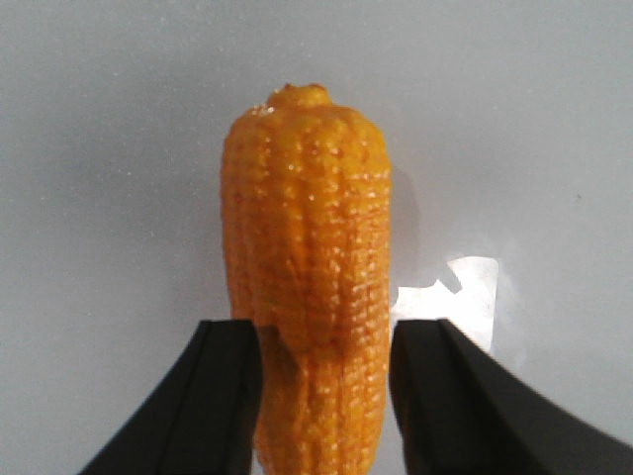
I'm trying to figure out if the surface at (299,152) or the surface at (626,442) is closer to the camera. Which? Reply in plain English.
Of the surface at (299,152) and the surface at (626,442), the shallower in depth is the surface at (299,152).

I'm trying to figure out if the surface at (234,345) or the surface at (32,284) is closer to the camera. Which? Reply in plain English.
Of the surface at (234,345) and the surface at (32,284), the shallower in depth is the surface at (234,345).

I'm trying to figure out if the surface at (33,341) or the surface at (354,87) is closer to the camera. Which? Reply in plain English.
Of the surface at (33,341) and the surface at (354,87), the shallower in depth is the surface at (354,87).

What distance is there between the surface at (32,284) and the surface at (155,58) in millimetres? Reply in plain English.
A string stretched from the surface at (32,284) to the surface at (155,58) would measure 94 millimetres.

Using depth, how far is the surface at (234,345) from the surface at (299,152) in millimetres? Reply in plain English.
The estimated distance from the surface at (299,152) to the surface at (234,345) is 47 millimetres.

